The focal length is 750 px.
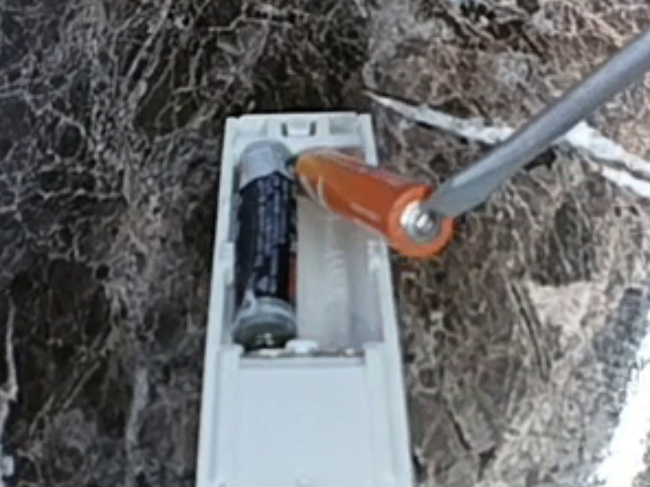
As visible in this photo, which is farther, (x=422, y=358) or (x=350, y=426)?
(x=422, y=358)

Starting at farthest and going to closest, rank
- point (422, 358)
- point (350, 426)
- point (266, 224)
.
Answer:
point (422, 358) > point (266, 224) > point (350, 426)

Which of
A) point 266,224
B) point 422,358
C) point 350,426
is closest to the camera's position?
point 350,426

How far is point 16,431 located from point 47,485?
0.015 meters

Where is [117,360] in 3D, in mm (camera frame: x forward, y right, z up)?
(161, -46, -26)

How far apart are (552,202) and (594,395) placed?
4.4 centimetres

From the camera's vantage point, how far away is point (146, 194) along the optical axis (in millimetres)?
168

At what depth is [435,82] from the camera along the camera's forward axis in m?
0.170

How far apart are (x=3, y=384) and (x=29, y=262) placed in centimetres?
2.9

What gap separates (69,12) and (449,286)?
115 millimetres

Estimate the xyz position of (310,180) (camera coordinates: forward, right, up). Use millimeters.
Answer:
(133, -2, 11)

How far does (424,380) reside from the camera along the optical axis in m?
0.158

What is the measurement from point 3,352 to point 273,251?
0.081m

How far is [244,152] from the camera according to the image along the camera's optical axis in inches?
5.54

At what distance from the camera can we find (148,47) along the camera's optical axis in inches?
6.88

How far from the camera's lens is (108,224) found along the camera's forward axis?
16.7cm

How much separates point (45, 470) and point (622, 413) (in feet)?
0.428

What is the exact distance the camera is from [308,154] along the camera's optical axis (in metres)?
0.138

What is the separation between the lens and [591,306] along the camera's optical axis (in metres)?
0.159

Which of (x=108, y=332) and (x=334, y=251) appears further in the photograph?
(x=108, y=332)

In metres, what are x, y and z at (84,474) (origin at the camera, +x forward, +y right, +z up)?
(0.157, -0.054, -0.051)

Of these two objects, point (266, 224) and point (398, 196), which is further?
point (266, 224)

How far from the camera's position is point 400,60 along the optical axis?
0.171 m
